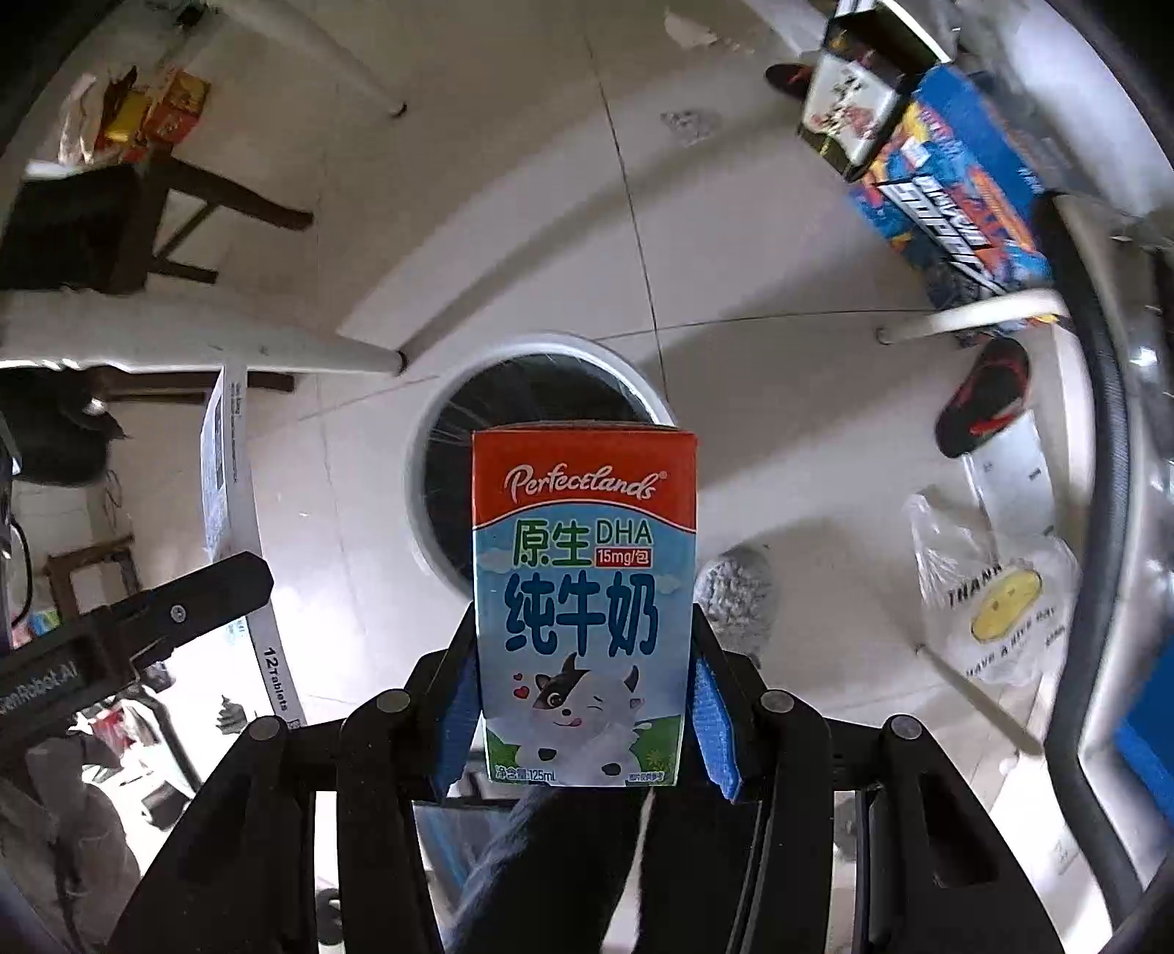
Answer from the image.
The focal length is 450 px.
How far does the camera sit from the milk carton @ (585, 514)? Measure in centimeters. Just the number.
9.6
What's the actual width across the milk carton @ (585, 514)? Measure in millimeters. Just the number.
48
